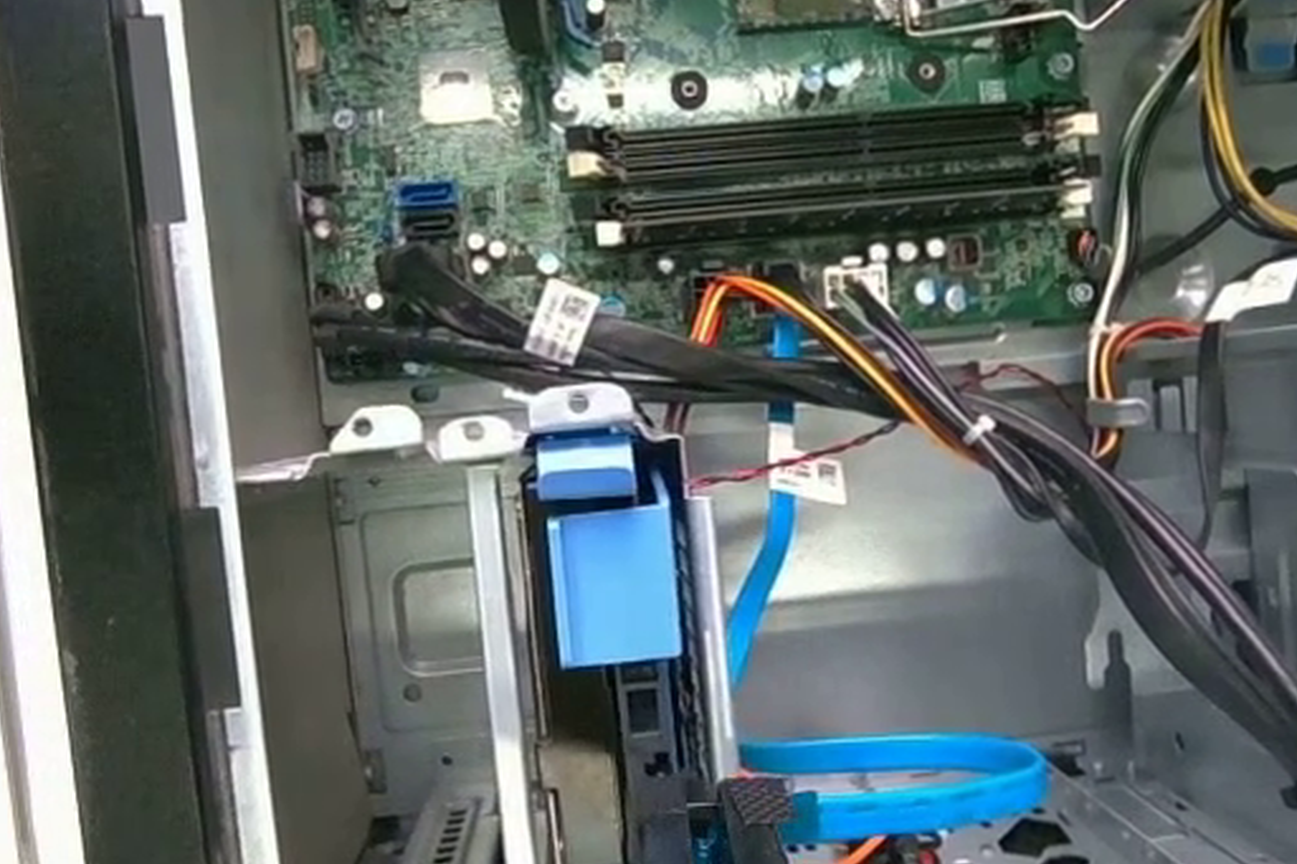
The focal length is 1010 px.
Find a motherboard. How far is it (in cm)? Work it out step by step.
Pixel: (604, 54)
Edges: (292, 76), (1080, 76)
Size in pixels = 1080 - 292 = 788 px
True size ≈ 24.3 cm
Depth = focal length × true size / size in pixels = 1010 × 24.3 / 788 = 31.1 cm
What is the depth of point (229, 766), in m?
0.157
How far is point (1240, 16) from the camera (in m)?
0.322
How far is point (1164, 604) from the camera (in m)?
0.217
